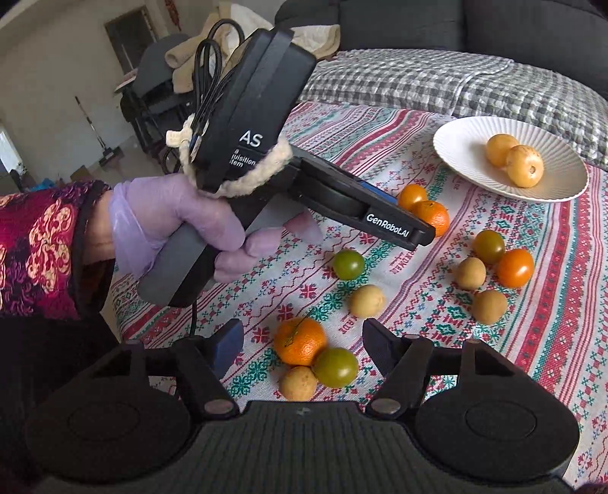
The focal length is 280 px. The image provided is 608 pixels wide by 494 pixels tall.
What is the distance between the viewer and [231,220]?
149 millimetres

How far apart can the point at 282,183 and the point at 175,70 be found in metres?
1.57

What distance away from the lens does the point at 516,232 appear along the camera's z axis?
0.733ft

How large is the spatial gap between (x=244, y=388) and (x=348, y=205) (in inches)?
6.29

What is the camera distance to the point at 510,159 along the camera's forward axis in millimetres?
241

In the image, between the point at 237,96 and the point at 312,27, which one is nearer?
the point at 237,96

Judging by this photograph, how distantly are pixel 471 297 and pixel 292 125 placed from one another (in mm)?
516

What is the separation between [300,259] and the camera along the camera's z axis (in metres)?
0.28

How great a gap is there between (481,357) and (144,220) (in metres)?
0.17

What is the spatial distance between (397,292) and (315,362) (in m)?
0.09

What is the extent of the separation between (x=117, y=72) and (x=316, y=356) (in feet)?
14.21

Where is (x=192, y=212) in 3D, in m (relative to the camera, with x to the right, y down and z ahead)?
(-0.057, -0.024, 0.139)

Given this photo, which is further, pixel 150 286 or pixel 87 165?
pixel 87 165

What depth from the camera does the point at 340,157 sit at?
406 mm

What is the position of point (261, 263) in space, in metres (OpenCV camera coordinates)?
(-0.041, 0.005, 0.287)

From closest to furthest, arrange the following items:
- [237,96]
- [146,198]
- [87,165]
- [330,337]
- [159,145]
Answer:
[237,96] → [146,198] → [330,337] → [159,145] → [87,165]

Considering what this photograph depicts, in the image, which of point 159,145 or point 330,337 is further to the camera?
point 159,145

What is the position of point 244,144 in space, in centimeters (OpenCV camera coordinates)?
(-2.4, -4.9, 11.3)

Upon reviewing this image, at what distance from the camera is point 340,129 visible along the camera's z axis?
489mm

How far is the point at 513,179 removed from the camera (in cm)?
24.9

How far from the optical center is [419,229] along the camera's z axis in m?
0.16

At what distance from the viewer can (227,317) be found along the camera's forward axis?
0.25 metres

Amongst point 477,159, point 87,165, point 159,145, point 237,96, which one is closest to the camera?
point 237,96
